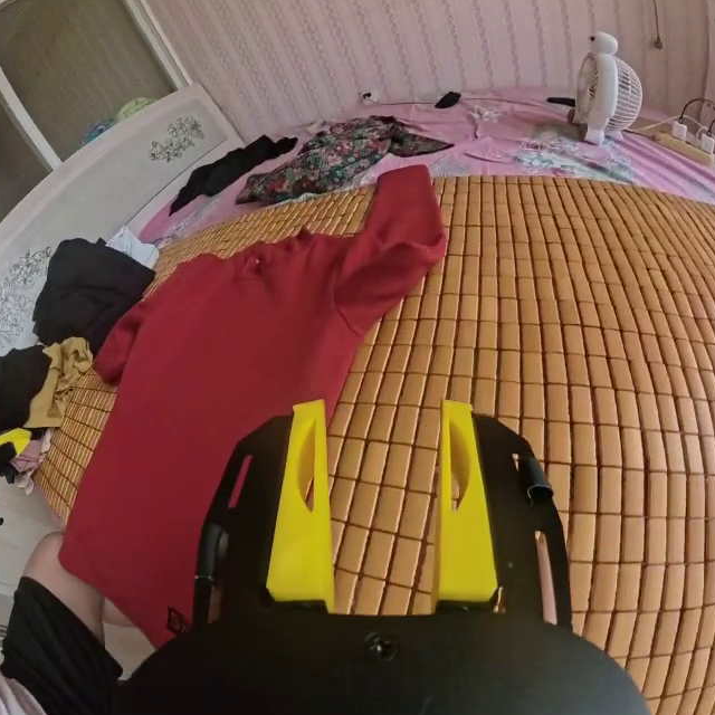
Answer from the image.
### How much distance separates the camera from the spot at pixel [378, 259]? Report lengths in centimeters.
40.4 centimeters

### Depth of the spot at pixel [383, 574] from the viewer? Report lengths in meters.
0.212 meters

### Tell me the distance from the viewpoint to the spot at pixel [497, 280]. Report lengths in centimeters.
36.4 centimeters

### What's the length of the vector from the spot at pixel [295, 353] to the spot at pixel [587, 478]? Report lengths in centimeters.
33.3 centimeters

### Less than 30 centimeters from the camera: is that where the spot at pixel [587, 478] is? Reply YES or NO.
YES

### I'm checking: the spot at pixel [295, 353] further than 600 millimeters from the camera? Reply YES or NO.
NO

